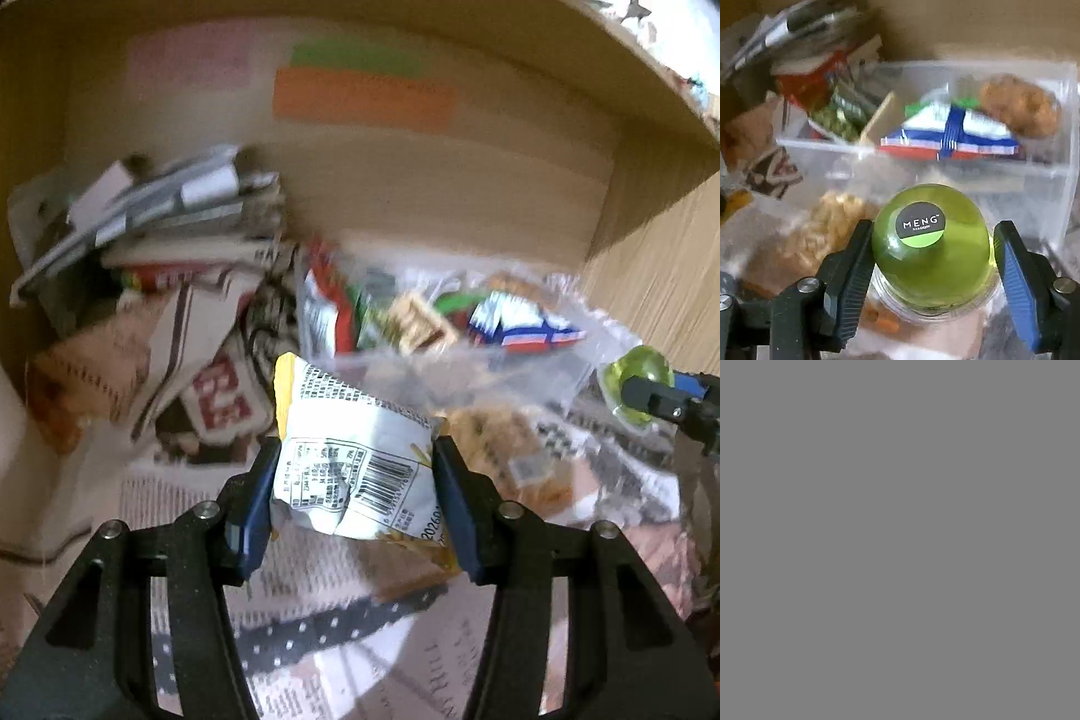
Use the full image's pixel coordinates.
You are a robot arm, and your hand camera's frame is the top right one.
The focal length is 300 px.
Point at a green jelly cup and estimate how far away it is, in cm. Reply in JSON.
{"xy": [932, 246], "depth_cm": 8.9}
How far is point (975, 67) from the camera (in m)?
0.311
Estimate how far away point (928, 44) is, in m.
0.413
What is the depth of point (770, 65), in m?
0.430
